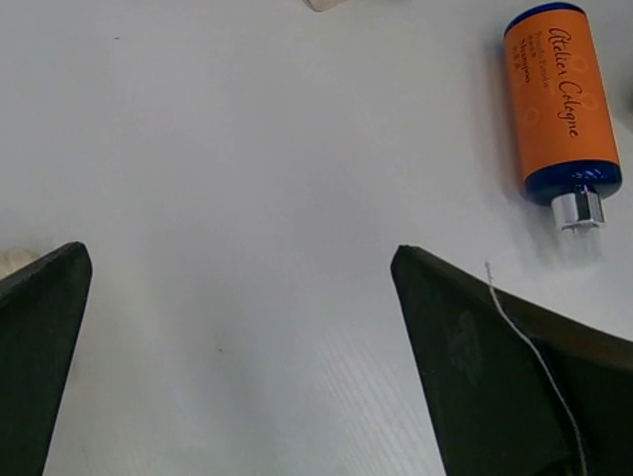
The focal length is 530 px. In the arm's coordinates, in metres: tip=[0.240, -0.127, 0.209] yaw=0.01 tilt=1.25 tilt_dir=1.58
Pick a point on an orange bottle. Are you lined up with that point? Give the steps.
Orange bottle: at (563, 107)
Spot straight below the gripper: (243, 339)
Gap right in the picture ≈ 0.205 m
Gap up in the picture ≈ 0.142 m
Picture right, in the arm's axes = (cos(yaw), sin(yaw)) = (cos(0.01), sin(0.01)) = (1.000, 0.010)
Picture up, in the arm's axes = (-sin(yaw), cos(yaw)) = (-0.010, 1.000)
Move = gap right × picture right + gap up × picture up = 0.205 × (1.000, 0.010) + 0.142 × (-0.010, 1.000) = (0.204, 0.144) m
Target = tip + move = (0.240, -0.127) + (0.204, 0.144) = (0.444, 0.017) m
Length of the move = √(0.204² + 0.144²) = 0.250 m
Lined up (within 0.02 m)? 0.250 ≥ 0.02, so no
